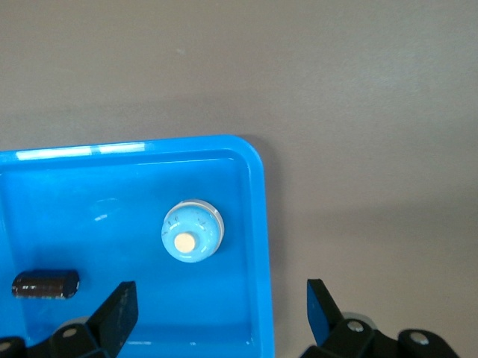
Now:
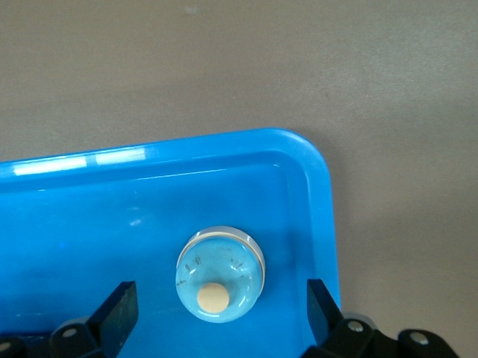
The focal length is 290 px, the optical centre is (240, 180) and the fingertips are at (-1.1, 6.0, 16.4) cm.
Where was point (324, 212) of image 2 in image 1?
[259, 193]
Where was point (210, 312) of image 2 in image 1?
[182, 252]
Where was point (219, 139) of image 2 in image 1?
[194, 140]
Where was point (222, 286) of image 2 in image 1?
[191, 235]
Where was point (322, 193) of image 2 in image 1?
[258, 180]
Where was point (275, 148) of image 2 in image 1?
[231, 148]
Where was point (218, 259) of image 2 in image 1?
[189, 218]
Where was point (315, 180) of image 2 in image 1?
[254, 172]
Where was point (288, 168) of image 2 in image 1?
[239, 163]
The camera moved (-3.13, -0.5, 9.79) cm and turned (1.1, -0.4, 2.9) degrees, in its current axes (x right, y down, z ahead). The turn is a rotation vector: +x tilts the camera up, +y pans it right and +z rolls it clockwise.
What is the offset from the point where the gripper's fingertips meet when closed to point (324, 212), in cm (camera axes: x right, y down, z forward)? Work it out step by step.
Match in image 1: (259, 193)
Lens distortion: small
Corrected for the turn = (259, 193) rotated by (-1.1, 0.4, -2.9) degrees = (262, 198)
Shift in x = 262 - 324 = -62 px
Pixels from centre = 262 - 240 = 22 px
Depth = (focal length * move right - pixels from centre * move ahead) / shift = (290 * (-3.13) - 22 * 9.79) / (-62) = (-907.7 - 215.38) / (-62) = -1123.08 / (-62) = 18.1 cm
Right of the camera = (x - centre x) * depth / focal length = (324 - 240) * 18.1 / 290 = 5.2 cm
Down from the camera = (y - centre y) * depth / focal length = (212 - 180) * 18.1 / 290 = 2.0 cm
Offset = (right, down, depth) - fingertips = (5.2, 2.0, 18.1) - (-1.1, 6.0, 16.4) = (6.3, -4.0, 1.7) cm
Between the fingers? no
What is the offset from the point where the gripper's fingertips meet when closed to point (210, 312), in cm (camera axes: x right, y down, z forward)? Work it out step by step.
Match in image 1: (182, 252)
Lens distortion: small
Corrected for the turn = (182, 252) rotated by (-1.1, 0.4, -2.9) degrees = (188, 261)
Shift in y = 261 - 312 = -51 px
Pixels from centre = 261 - 180 = 81 px
Depth = (focal length * move down - pixels from centre * move ahead) / shift = (290 * (-0.5) - 81 * 9.79) / (-51) = (-145 - 792.99) / (-51) = -937.99 / (-51) = 18.4 cm
Right of the camera = (x - centre x) * depth / focal length = (210 - 240) * 18.4 / 290 = -1.9 cm
Down from the camera = (y - centre y) * depth / focal length = (312 - 180) * 18.4 / 290 = 8.4 cm
Offset = (right, down, depth) - fingertips = (-1.9, 8.4, 18.4) - (-1.1, 6.0, 16.4) = (-0.8, 2.4, 2.0) cm
Between the fingers? no
